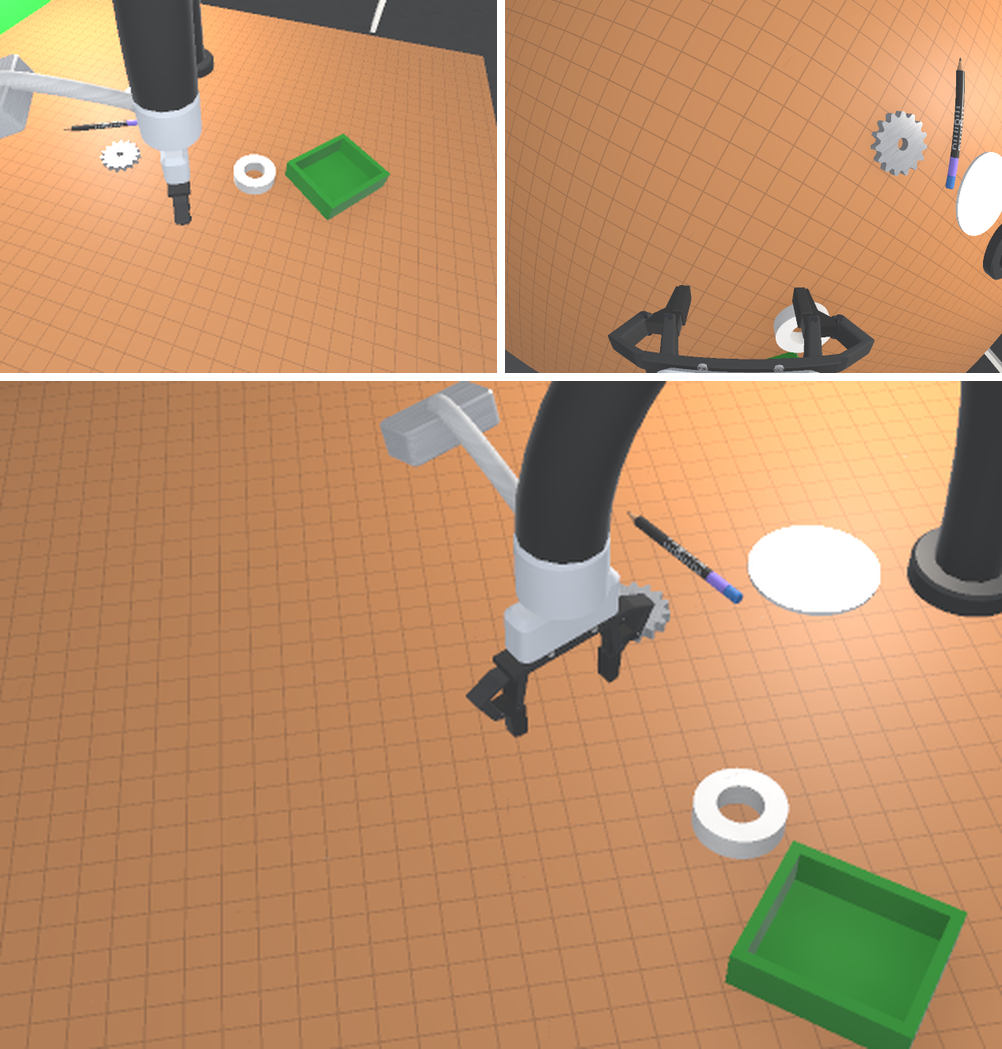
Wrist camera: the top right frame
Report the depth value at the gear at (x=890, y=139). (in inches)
approx. 8.5 in

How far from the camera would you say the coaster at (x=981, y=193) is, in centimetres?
approx. 24.3 cm

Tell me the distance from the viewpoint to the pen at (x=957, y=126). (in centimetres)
approx. 21.7 cm

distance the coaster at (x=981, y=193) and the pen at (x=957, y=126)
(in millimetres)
approx. 97 mm

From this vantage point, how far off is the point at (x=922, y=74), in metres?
approx. 0.209 m

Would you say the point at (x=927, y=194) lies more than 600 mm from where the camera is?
nope

